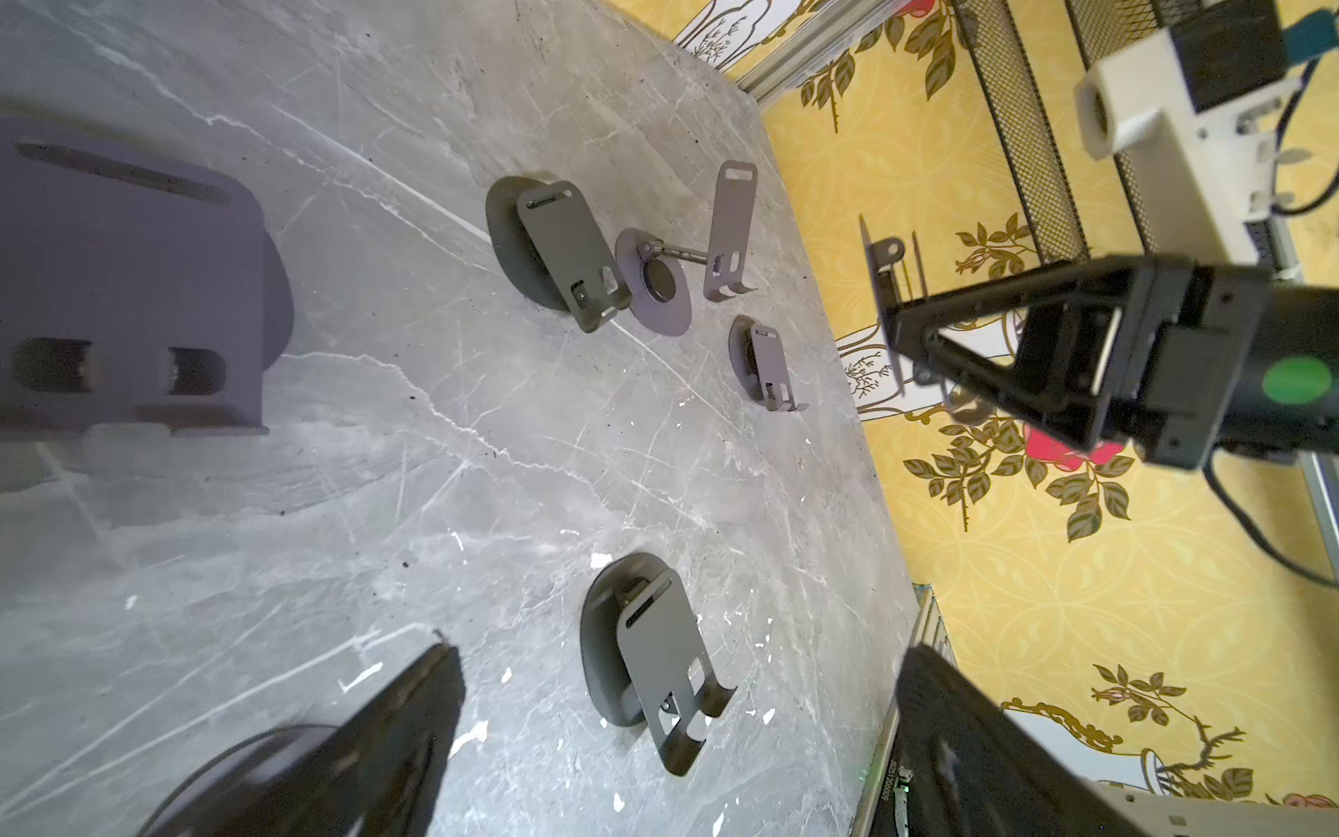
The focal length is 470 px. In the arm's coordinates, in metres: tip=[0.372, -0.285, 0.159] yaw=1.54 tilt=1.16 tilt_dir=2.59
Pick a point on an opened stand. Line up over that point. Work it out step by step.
Opened stand: at (727, 232)
Going straight down, the gripper lands at: (394, 660)
Error right in the picture ≈ 0.123 m
Error up in the picture ≈ 0.243 m
Picture right, in the arm's axes = (cos(yaw), sin(yaw)) = (cos(1.54), sin(1.54)) = (0.031, 1.000)
Picture up, in the arm's axes = (-sin(yaw), cos(yaw)) = (-1.000, 0.031)
Move = error right × picture right + error up × picture up = 0.123 × (0.031, 1.000) + 0.243 × (-1.000, 0.031) = (-0.239, 0.131) m
New position = tip + move = (0.372, -0.285) + (-0.239, 0.131) = (0.133, -0.154) m
Distance to move = √((-0.239)² + 0.131²) = 0.273 m
Lined up before the move (within 0.02 m)? 0.273 ≥ 0.02, so no
